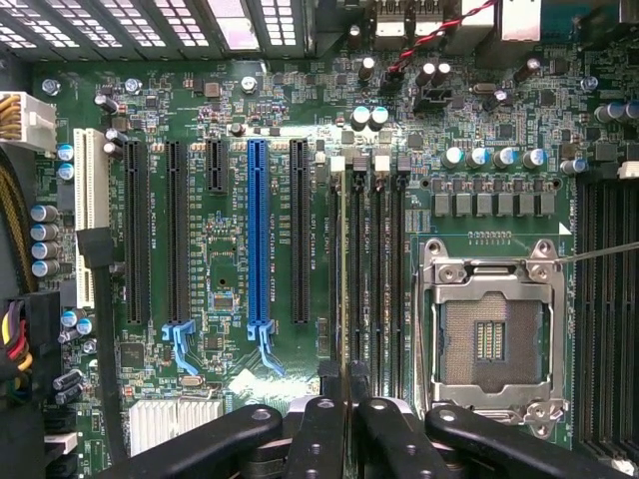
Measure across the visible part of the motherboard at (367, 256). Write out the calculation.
Real size ~ 26.7 cm
Opposite edges: (41, 269), (574, 248)
Apparent size = sqrt((574 - 41)**2 + (269 - 248)**2) = 533 px
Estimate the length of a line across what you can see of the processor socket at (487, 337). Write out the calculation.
Real size ~ 6.9 cm
Opposite edges: (428, 339), (563, 336)
Apparent size = sqrt((563 - 428)**2 + (339 - 336)**2) = 135 px
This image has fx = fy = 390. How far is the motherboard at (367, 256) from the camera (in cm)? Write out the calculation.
Distance from the camera = focal length * real size / apparent size = 390 * 26.7 / 533 = 19.5 cm
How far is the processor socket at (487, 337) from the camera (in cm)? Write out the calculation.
Distance from the camera = focal length * real size / apparent size = 390 * 6.9 / 135 = 19.9 cm
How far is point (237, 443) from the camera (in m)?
0.09
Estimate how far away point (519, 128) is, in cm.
19.7
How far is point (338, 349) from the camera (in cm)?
19.7
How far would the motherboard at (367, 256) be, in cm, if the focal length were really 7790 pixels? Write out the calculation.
Distance from the camera = focal length * real size / apparent size = 7790 * 26.7 / 533 = 390.2 cm
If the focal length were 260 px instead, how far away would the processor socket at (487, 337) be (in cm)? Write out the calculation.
Distance from the camera = focal length * real size / apparent size = 260 * 6.9 / 135 = 13.3 cm
